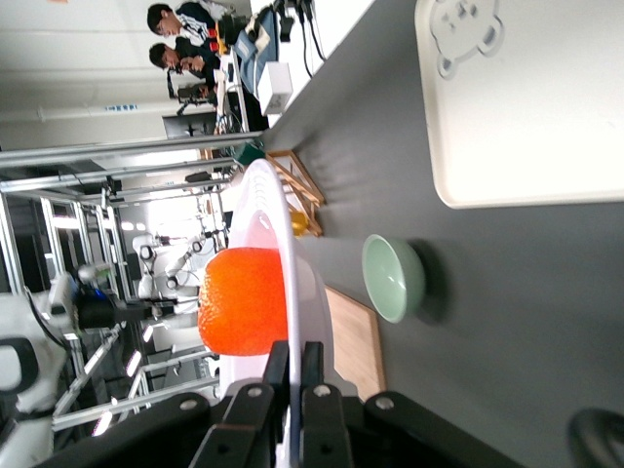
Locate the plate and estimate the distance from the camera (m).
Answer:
(290, 263), 0.154 m

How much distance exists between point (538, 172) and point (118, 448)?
0.380m

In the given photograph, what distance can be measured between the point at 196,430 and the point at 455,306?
1.505 ft

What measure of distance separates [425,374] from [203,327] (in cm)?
49.4

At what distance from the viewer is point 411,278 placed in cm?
52.4

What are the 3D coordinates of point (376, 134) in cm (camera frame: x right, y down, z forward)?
(10.4, -17.0, 63.3)

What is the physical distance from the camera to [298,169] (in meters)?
1.049

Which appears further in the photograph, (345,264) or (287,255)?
(345,264)

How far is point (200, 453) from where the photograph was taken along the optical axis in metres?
0.084

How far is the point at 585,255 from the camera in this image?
32.2cm

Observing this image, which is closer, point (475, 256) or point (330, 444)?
point (330, 444)

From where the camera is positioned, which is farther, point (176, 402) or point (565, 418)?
point (565, 418)

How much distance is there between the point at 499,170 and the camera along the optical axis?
39.2 centimetres

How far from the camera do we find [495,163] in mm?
396

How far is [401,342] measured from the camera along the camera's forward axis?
2.191 ft

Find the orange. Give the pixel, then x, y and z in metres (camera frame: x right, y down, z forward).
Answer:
[245, 299], at (-0.038, 0.035, 0.205)

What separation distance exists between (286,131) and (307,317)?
3.454 ft

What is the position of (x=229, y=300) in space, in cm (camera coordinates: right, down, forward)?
(-4.6, 3.6, 20.5)

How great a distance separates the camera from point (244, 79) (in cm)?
126.6
